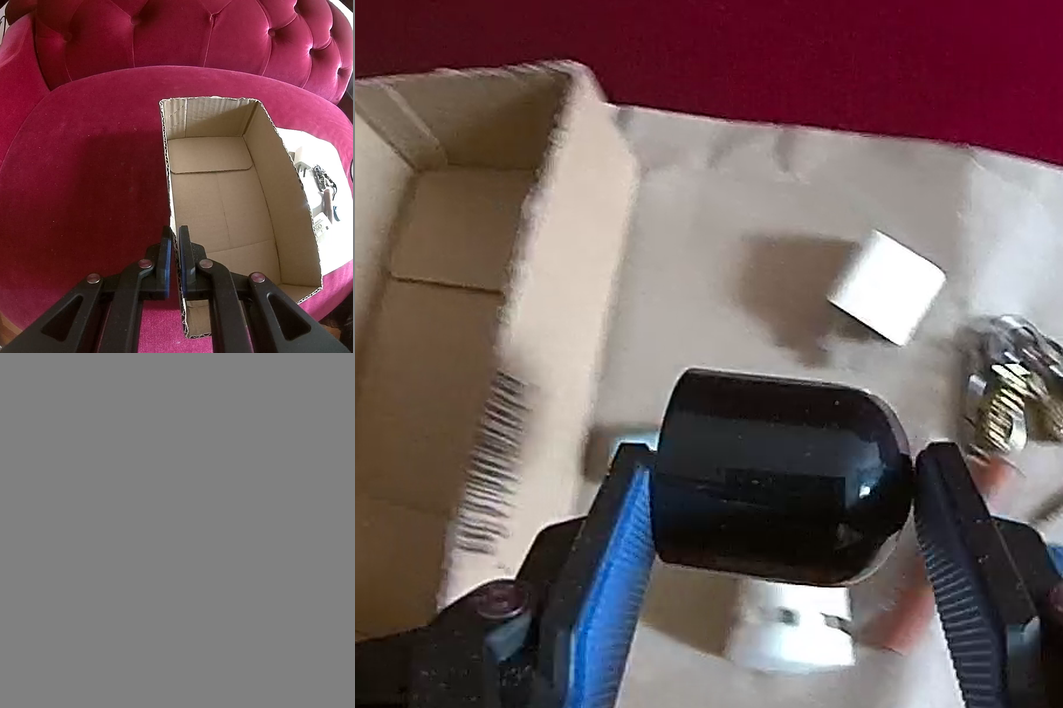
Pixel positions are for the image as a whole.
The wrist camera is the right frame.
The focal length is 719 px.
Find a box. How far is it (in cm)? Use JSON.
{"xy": [430, 308], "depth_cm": 26.5}
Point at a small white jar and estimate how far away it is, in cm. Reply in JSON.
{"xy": [792, 630], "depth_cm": 19.2}
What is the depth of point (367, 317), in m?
0.265
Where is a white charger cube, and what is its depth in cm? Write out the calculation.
Location: (886, 288)
Edge pixels: (847, 265), (926, 313)
Span in pixels = sqrt((926 - 847)**2 + (313 - 265)**2) = 92 px
Physical span ~ 3.1 cm
Depth = focal length * physical span / span in pixels = 719 * 3.1 / 92 = 24.2 cm
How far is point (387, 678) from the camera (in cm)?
6.2
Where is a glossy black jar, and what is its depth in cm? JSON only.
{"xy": [780, 459], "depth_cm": 10.8}
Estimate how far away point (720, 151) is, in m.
0.284
